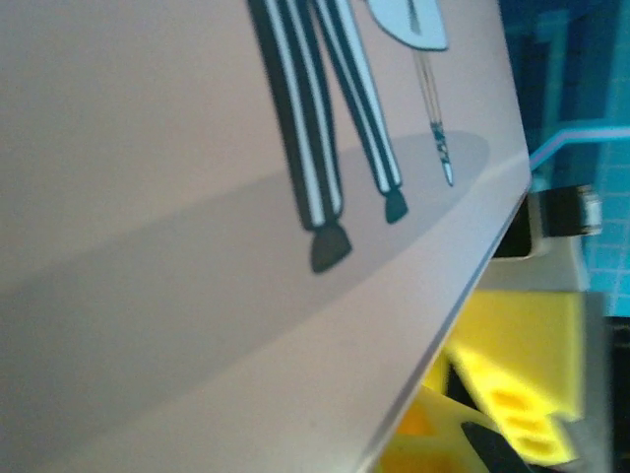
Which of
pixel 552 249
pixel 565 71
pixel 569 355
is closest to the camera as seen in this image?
pixel 569 355

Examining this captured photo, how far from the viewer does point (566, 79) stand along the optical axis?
0.491 m

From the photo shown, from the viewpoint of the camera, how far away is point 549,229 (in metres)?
0.174

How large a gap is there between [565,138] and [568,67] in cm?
8.9

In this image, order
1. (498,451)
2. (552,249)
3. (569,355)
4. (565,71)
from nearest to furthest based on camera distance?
1. (498,451)
2. (569,355)
3. (552,249)
4. (565,71)

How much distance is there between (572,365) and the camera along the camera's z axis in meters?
0.095

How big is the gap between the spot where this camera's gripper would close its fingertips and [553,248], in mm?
138

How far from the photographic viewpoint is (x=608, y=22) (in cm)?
45.8

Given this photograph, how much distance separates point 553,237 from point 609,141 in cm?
44.1

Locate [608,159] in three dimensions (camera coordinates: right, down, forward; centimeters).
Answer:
(38.9, -10.1, 50.1)

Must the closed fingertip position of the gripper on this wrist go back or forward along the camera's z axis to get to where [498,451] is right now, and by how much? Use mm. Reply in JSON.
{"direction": "back", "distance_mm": 39}

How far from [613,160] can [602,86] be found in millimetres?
96

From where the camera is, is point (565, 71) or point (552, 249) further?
point (565, 71)

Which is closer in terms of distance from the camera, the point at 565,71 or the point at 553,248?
the point at 553,248

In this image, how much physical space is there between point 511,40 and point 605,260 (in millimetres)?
334

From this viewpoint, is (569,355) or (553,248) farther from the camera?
(553,248)

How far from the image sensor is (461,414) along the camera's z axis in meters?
0.064

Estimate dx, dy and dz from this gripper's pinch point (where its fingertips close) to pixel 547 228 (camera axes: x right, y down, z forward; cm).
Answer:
(10.5, -3.8, 8.1)

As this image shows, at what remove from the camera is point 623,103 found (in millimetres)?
477

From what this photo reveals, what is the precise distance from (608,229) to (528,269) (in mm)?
465

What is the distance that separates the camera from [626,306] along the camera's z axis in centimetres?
54.9

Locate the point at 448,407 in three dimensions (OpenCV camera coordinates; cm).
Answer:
(2.3, 3.0, 6.6)

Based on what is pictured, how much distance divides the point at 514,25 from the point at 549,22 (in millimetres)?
40

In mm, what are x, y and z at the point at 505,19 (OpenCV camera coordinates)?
(249, -283, 495)

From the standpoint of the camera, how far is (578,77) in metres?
0.486

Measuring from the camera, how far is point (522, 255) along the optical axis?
0.580ft
